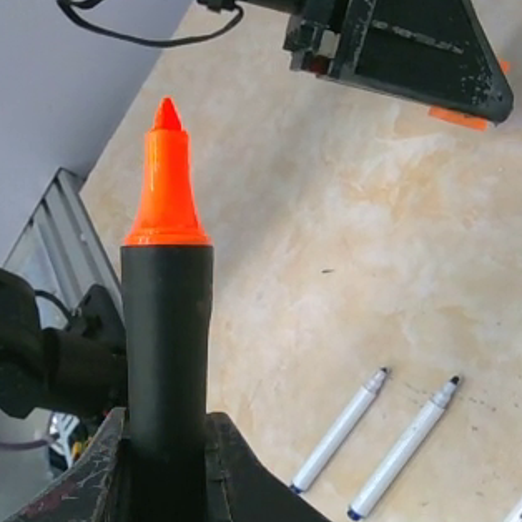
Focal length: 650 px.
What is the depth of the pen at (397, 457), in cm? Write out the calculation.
Physical span ~ 8.7 cm
Opposite edges: (351, 519), (458, 377)
Span in pixels = sqrt((458 - 351)**2 + (519 - 377)**2) = 178 px
Depth = focal length * physical span / span in pixels = 650 * 8.7 / 178 = 31.8 cm
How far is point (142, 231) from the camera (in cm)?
11.1
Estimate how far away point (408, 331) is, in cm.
33.2
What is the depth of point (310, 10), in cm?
25.3
